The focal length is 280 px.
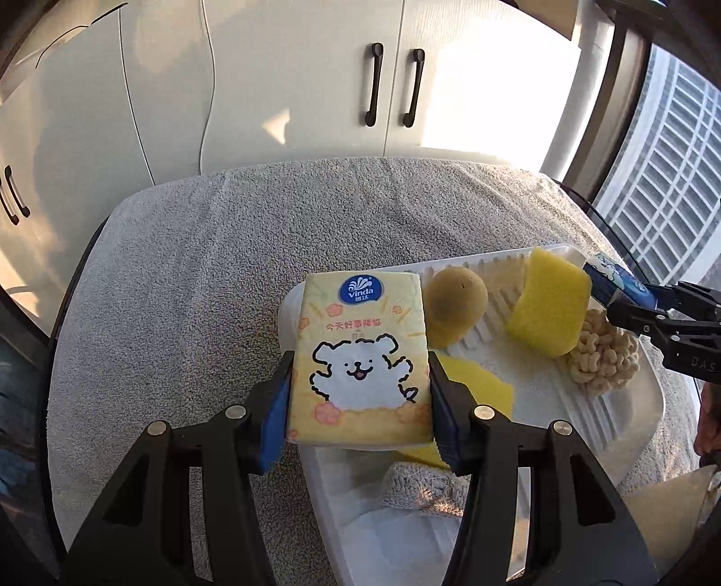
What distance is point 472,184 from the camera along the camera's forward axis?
1.012ft

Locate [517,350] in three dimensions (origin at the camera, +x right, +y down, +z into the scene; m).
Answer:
(0.114, 0.044, 0.172)

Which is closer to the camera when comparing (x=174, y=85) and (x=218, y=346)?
(x=218, y=346)

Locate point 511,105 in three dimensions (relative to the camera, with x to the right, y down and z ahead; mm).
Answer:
(277, -331, 363)

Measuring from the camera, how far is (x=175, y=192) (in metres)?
0.266

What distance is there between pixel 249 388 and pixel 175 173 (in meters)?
0.375

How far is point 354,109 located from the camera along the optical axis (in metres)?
0.340

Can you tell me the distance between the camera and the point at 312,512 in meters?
0.106

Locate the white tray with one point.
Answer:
[631,433]

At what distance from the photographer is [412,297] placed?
0.116 meters

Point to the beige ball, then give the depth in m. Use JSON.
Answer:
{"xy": [455, 307], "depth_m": 0.134}

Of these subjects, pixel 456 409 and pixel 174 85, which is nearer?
pixel 456 409

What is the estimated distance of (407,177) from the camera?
304 millimetres

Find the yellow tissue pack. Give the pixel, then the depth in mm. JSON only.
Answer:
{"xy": [358, 361], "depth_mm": 100}

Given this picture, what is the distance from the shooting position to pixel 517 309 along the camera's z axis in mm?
161

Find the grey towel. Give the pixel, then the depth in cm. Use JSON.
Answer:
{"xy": [189, 280], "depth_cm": 18.9}

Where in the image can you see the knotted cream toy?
[602,356]

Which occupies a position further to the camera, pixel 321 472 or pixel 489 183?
pixel 489 183

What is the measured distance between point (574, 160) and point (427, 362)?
25.35 inches

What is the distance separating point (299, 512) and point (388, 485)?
0.164ft

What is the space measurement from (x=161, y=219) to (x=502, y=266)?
328 mm

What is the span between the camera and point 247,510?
43 mm
